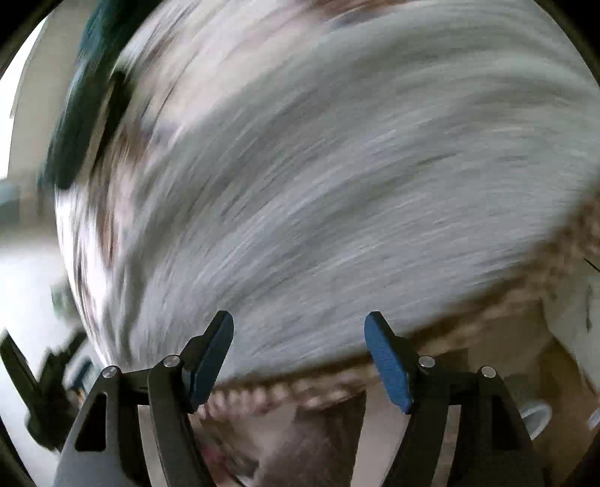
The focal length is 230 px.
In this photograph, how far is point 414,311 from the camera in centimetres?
12.7

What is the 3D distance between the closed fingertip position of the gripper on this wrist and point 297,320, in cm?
3.7

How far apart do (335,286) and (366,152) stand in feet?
0.297

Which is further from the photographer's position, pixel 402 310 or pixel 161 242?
pixel 161 242

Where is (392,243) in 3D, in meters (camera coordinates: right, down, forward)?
(0.059, -0.007, 0.135)

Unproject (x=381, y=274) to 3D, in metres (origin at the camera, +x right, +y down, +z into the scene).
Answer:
(0.053, 0.013, 0.138)

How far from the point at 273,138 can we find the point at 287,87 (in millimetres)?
51

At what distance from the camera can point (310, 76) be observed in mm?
144

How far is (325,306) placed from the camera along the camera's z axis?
0.506 ft

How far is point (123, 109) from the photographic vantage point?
0.893 feet

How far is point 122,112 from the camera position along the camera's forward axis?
272mm

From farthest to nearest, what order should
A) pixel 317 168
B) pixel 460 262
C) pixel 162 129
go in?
pixel 162 129, pixel 317 168, pixel 460 262

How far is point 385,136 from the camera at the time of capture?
0.129 meters

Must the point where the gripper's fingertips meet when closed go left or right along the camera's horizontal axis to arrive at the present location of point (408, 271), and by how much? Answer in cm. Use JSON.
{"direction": "right", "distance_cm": 6.7}

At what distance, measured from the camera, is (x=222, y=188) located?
18.9 cm

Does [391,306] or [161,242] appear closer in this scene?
[391,306]

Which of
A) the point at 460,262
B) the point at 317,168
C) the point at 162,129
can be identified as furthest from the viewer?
the point at 162,129

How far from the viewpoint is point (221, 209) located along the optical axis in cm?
19.4

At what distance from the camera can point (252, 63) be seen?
0.164 m

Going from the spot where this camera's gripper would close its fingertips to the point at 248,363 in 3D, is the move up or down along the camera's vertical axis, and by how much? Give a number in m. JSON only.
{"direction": "down", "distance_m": 0.061}

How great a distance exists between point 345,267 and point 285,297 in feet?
0.160

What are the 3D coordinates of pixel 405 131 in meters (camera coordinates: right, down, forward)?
(0.070, -0.080, 0.123)

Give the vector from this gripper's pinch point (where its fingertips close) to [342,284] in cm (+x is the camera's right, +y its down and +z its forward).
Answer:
(2.8, -1.7, 2.0)

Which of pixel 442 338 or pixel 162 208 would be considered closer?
pixel 442 338

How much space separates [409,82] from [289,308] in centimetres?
18.9

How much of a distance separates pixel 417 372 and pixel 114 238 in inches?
16.77

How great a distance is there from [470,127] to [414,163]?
54mm
